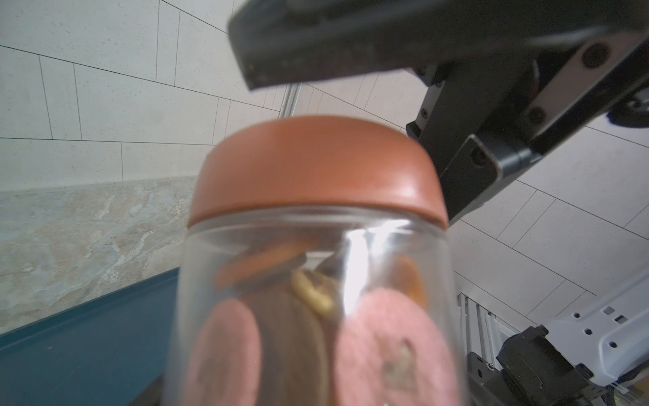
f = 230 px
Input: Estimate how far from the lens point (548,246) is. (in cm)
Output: 51.2
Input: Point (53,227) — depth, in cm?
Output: 32.9
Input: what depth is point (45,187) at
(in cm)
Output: 38.0
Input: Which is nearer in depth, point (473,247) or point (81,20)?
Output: point (81,20)
